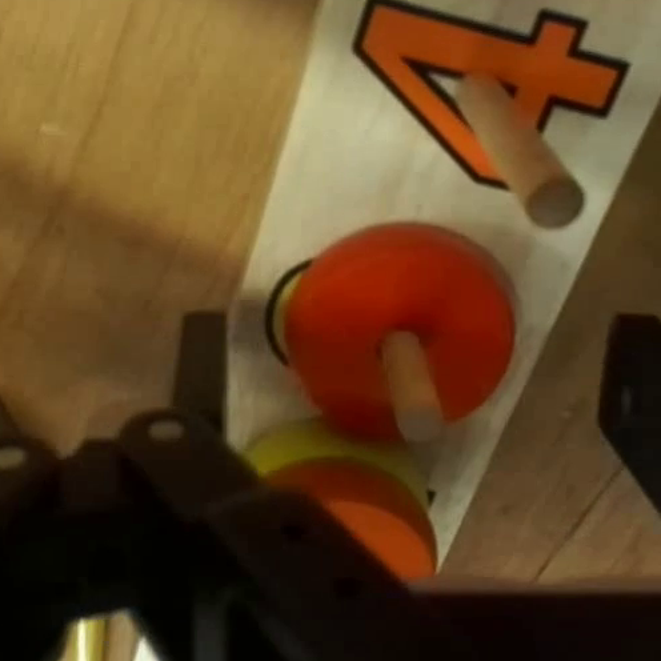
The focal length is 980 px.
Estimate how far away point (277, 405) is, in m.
0.190
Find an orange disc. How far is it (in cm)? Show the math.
Location: (405, 280)
Edges: (290, 363), (508, 293)
Size in the image = √((508 - 290)² + (363 - 293)²) = 229 px
Actual size ≈ 4.0 cm
Distance from the camera = focal length × actual size / size in the image = 980 × 4.0 / 229 = 17.1 cm
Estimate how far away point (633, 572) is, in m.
0.207
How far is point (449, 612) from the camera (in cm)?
9.0
